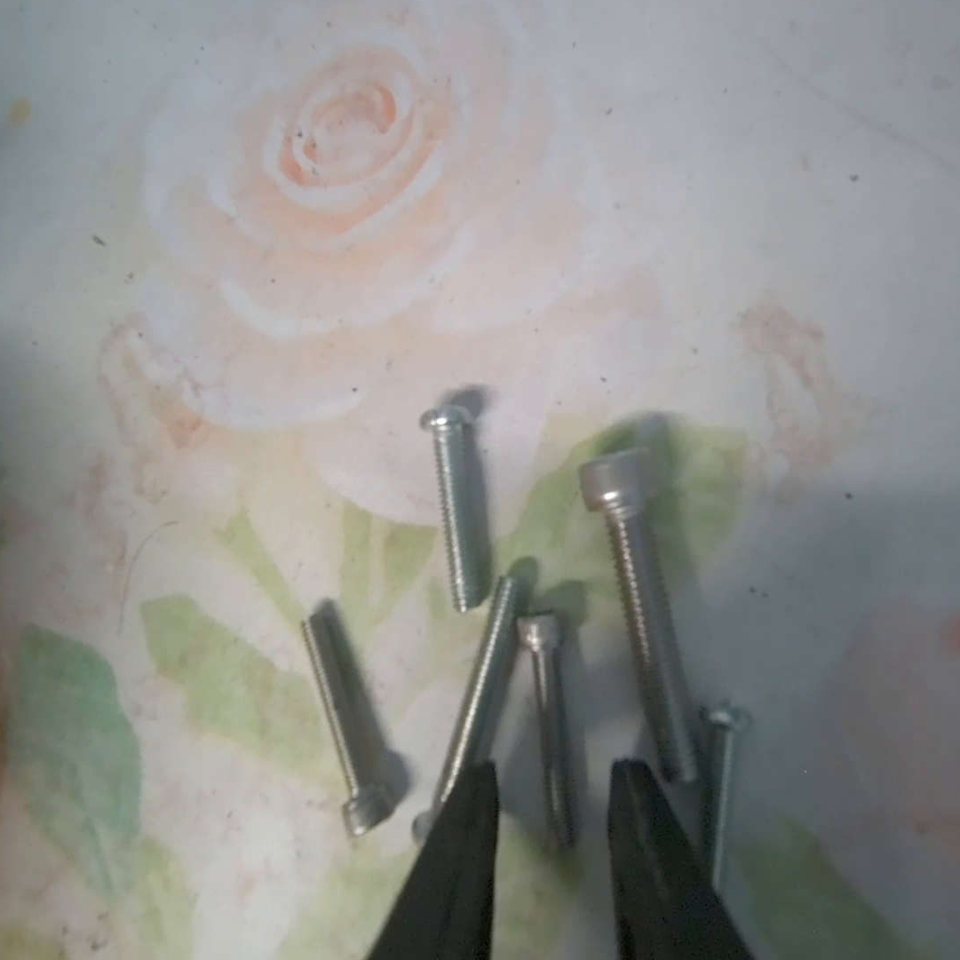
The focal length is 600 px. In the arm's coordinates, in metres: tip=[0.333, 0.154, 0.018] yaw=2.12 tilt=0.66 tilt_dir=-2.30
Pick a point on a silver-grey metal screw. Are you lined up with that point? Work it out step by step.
Silver-grey metal screw: pixel (614, 480)
Going straight down, the gripper lands at: (549, 776)
Error right in the image ≈ 0.012 m
Error up in the image ≈ 0.046 m
Image right, in the arm's axes = (cos(yaw), sin(yaw)) = (cos(2.12), sin(2.12)) = (-0.522, 0.853)
Image up, in the arm's axes = (-sin(yaw), cos(yaw)) = (-0.853, -0.522)
Move = error right * image right + error up * image up = 0.012 * (-0.522, 0.853) + 0.046 * (-0.853, -0.522) = (-0.046, -0.014) m
Target = tip + move = (0.333, 0.154) + (-0.046, -0.014) = (0.287, 0.140) m
Length of the move = sqrt((-0.046)^2 + (-0.014)^2) = 0.048 m
Lined up (within 0.02 m)? 0.048 >= 0.02, so no
